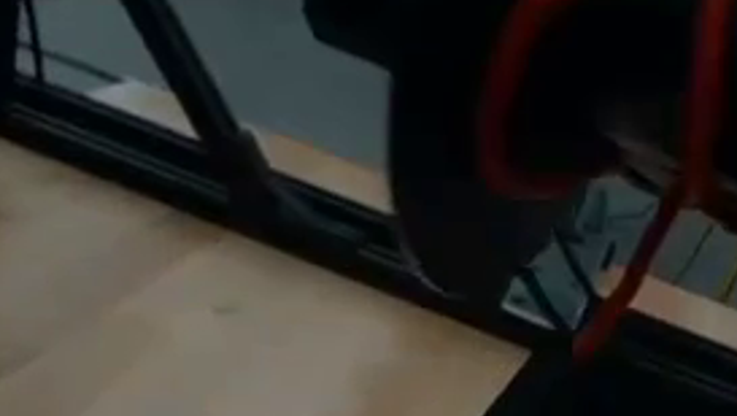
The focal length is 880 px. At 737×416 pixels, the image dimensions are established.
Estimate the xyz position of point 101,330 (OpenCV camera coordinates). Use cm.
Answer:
(-13.4, 6.3, 46.7)

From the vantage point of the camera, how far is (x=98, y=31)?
3255mm

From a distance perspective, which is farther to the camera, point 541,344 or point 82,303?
point 541,344

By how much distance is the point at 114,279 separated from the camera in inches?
20.08

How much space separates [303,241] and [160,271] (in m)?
0.094

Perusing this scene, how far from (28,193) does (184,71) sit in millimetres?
122

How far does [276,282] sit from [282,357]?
7.9 cm

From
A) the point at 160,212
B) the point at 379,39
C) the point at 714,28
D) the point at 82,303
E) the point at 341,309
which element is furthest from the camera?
the point at 160,212

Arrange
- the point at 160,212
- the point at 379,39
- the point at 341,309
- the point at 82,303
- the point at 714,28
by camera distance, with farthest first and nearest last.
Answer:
1. the point at 160,212
2. the point at 341,309
3. the point at 82,303
4. the point at 379,39
5. the point at 714,28

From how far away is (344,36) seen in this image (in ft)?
0.686

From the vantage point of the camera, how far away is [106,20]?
3364mm

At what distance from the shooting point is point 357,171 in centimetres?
71.2

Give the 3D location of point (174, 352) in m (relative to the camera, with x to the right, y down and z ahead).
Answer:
(-0.097, 0.074, 0.463)

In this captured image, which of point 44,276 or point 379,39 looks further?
point 44,276

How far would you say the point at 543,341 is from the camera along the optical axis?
53.9 cm

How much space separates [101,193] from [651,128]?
536mm

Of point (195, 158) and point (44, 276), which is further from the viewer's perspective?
point (195, 158)

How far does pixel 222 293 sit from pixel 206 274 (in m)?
0.021

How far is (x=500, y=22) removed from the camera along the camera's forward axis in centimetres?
10.0

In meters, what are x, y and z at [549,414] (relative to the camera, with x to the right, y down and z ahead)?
(0.017, 0.019, 0.079)

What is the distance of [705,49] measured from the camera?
0.307 feet

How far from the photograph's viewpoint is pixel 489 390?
493mm

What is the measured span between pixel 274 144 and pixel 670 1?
0.636 meters
